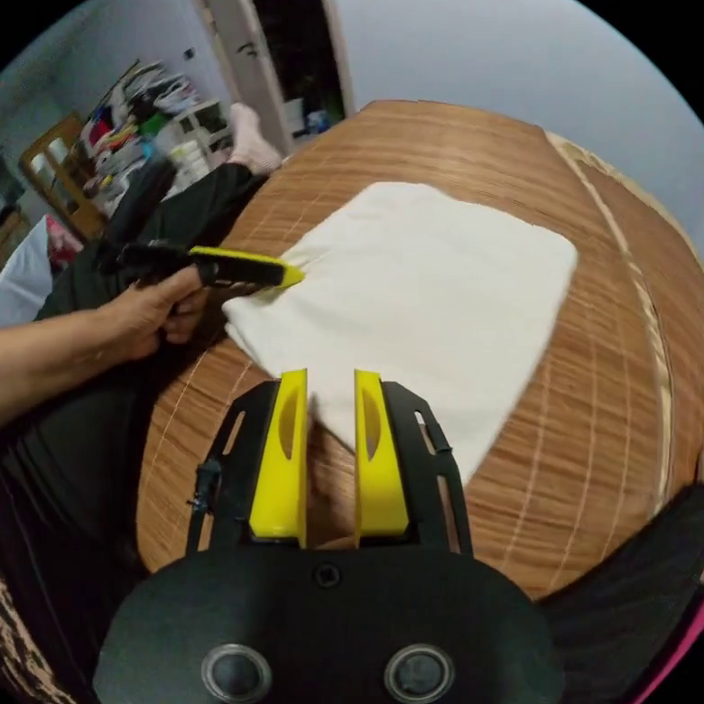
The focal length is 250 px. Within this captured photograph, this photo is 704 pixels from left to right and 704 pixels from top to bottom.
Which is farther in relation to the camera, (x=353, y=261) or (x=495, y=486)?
(x=353, y=261)

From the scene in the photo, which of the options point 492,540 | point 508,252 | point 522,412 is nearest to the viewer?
point 492,540

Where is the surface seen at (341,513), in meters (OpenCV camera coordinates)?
(-0.009, 0.166, 0.226)

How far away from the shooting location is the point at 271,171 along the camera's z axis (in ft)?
2.05

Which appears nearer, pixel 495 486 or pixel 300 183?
pixel 495 486

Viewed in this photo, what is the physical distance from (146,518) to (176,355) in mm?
266

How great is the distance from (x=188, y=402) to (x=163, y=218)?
0.38 metres

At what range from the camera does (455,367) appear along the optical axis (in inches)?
10.26

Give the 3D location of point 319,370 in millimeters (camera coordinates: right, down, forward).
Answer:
(-38, 21, 288)

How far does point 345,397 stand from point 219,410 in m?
0.17

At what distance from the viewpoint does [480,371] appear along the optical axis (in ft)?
0.84

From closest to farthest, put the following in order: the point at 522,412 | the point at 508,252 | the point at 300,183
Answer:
the point at 522,412 → the point at 508,252 → the point at 300,183

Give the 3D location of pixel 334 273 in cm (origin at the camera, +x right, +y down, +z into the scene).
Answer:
(-2.3, -11.0, 34.1)

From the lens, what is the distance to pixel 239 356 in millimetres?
330

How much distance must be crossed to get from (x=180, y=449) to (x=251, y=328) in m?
0.20

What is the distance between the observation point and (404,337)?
0.29m

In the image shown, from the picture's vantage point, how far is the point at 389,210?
0.40 metres

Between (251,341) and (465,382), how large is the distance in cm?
26.5

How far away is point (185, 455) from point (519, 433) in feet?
1.39

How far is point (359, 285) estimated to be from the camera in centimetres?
32.5

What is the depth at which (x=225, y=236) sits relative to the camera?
1.624 feet

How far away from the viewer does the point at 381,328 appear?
29.5 cm

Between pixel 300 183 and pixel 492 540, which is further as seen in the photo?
pixel 300 183
